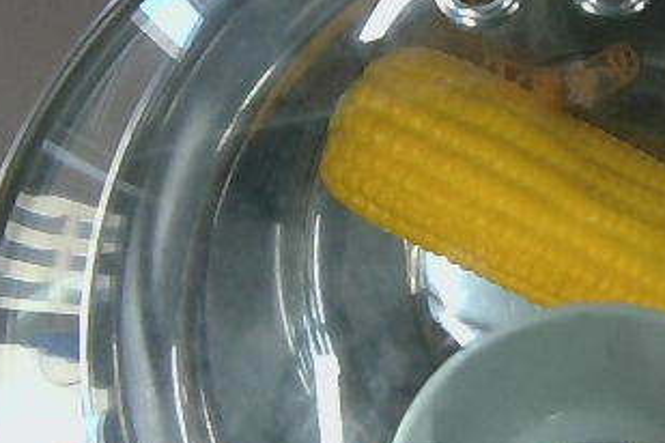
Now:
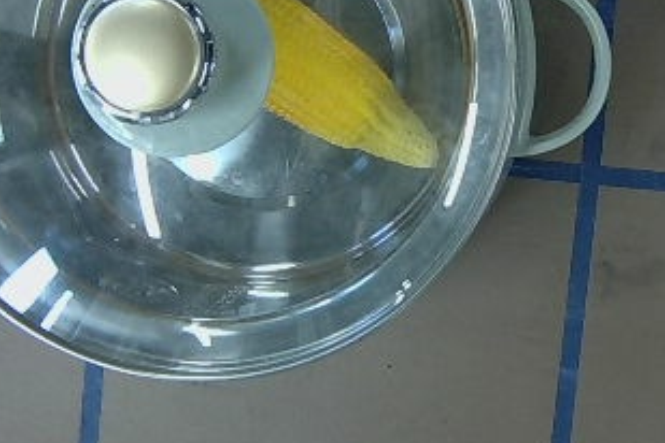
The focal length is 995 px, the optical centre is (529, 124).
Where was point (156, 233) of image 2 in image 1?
out of view
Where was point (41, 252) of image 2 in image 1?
out of view
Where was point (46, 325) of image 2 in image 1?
out of view
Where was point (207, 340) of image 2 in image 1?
out of view
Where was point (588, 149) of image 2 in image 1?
out of view
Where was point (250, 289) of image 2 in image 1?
out of view
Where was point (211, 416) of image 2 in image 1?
out of view
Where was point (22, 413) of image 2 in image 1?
out of view
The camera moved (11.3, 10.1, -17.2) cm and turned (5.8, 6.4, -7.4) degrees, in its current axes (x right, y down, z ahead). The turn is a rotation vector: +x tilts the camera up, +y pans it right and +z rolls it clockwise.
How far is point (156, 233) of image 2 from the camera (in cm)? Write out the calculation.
In image 1: out of view, so can't triangulate
Estimated depth: about 44.6 cm
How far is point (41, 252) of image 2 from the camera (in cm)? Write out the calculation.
In image 1: out of view, so can't triangulate
Estimated depth: about 40.1 cm
